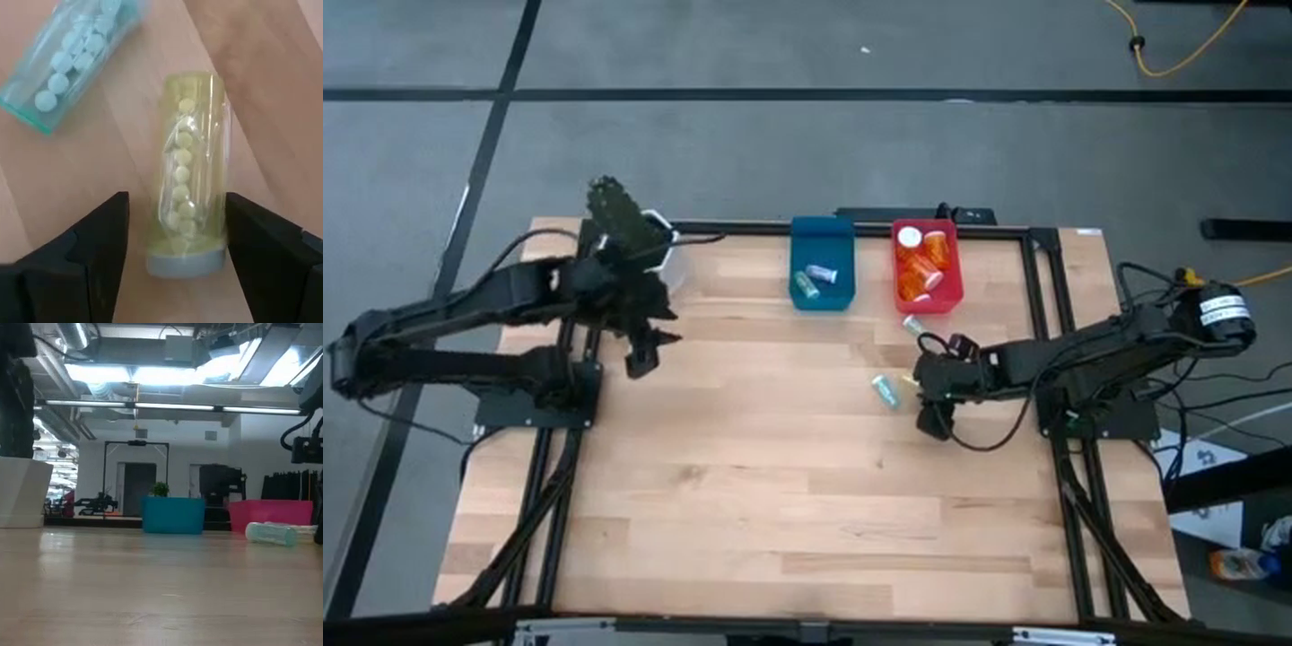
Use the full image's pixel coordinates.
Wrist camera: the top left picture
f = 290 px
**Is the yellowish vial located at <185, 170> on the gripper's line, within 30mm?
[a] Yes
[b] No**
[a] Yes

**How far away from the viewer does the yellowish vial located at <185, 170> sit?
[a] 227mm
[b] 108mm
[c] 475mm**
[b] 108mm

